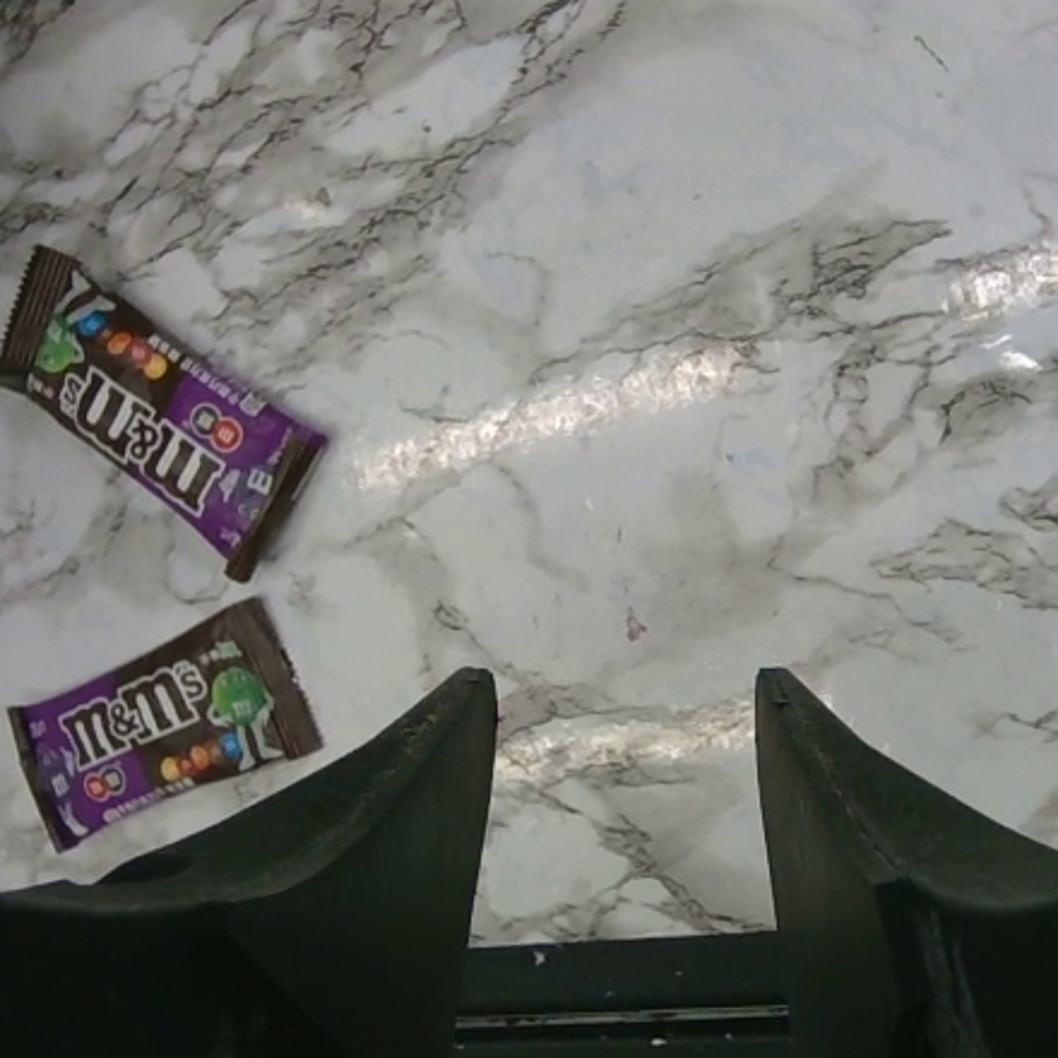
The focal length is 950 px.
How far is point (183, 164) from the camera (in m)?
0.338
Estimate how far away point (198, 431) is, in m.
0.333
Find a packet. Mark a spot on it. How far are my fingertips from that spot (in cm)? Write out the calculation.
Where the fingertips would meet: at (621, 695), depth ~ 14.9 cm
Packet: at (207, 708), depth ~ 35.8 cm
Forward = object depth - fingertip depth = 35.8 - 14.9 = 20.9 cm
Right of the fingertips ~ -16.6 cm
Down from the fingertips ~ 3.3 cm
Straight-line distance = sqrt(forward**2 + right**2 + down**2) = sqrt(20.9**2 + (-16.6)**2 + 3.3**2) = 26.9 cm
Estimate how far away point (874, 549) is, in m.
0.287
